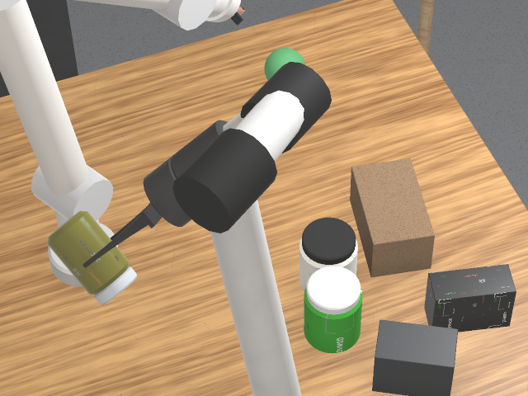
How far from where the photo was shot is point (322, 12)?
2539 mm

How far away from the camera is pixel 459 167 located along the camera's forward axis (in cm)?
231.8

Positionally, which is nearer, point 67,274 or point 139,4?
point 139,4

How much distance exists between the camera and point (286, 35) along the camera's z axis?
250.5cm

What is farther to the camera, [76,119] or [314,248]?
[76,119]

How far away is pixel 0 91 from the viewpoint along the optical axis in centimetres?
320.1

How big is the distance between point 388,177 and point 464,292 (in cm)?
23.0

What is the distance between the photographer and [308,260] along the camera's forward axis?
2.103 m

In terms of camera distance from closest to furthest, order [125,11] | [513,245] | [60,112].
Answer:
[60,112]
[513,245]
[125,11]

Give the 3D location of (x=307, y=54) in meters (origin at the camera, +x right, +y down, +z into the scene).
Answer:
(0.071, -0.237, 2.477)

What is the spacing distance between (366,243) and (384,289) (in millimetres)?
71

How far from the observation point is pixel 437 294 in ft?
6.772

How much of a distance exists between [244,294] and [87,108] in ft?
3.084

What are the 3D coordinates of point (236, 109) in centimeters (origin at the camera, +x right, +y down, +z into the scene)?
(-4.4, -14.2, 240.2)

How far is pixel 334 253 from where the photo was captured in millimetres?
2087

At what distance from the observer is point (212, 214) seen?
1.439 meters

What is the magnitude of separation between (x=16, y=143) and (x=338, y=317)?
0.640 metres
